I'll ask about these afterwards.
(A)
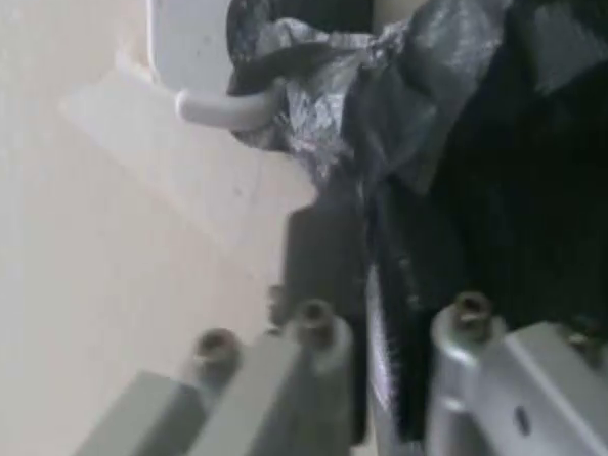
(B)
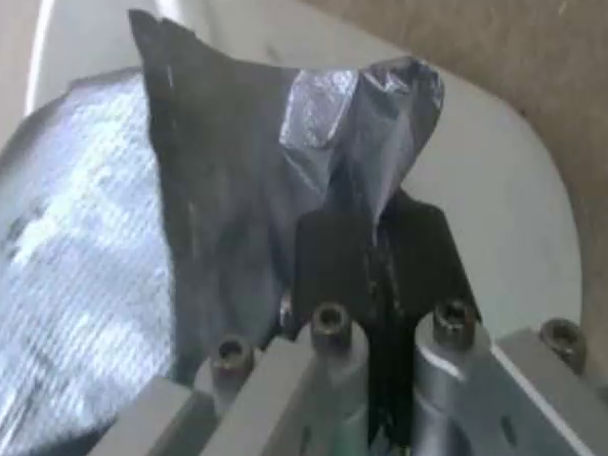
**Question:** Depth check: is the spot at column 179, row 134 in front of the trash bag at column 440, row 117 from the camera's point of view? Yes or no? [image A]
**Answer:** No

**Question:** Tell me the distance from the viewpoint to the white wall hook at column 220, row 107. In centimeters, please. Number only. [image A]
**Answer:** 12.7

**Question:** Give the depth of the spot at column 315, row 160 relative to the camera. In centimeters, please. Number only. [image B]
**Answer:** 13.7

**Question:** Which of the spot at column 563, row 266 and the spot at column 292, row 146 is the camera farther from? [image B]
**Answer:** spot at column 563, row 266

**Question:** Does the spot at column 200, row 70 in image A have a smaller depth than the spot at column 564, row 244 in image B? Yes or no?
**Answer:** Yes

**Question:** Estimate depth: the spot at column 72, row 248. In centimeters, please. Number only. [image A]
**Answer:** 27.6

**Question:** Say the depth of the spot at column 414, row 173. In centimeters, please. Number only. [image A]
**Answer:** 12.2

